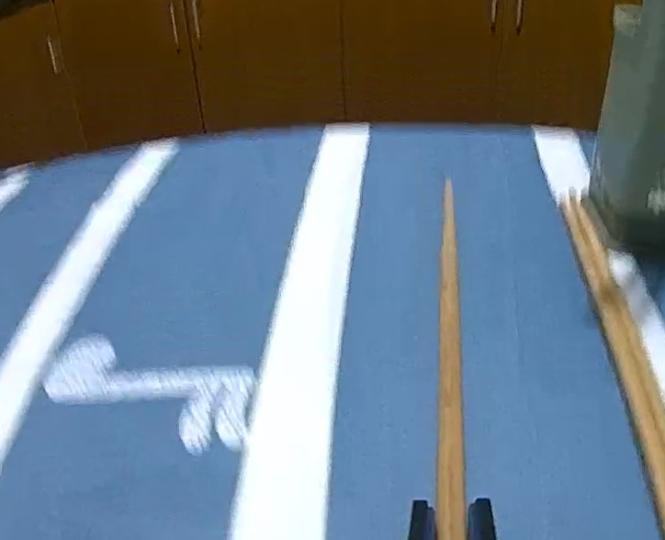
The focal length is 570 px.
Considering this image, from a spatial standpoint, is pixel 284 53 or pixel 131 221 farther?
pixel 284 53

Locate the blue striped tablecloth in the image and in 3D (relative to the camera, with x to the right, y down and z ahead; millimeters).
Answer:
(86,517), at (-86, 76, 162)

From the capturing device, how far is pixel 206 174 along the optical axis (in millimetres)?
336

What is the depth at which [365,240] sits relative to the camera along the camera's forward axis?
0.264 meters

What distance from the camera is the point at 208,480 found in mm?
169

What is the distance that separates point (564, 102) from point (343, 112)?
1.833ft

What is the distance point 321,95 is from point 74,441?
1.311m

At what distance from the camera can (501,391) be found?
18.4 cm

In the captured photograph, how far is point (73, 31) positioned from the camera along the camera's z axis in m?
1.310

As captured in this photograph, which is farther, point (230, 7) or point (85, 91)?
point (85, 91)

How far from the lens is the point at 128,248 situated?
0.284 m

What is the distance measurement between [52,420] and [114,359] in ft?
0.119

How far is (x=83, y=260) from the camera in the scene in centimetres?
28.3

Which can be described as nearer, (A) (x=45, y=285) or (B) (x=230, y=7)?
(A) (x=45, y=285)

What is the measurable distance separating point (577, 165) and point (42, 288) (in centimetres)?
30.6

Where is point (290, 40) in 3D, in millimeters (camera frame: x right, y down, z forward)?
(-123, -565, 1311)

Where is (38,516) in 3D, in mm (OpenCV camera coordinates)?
(-107, 77, 163)

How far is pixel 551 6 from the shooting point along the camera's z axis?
1.172 m

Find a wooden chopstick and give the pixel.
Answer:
[451,370]
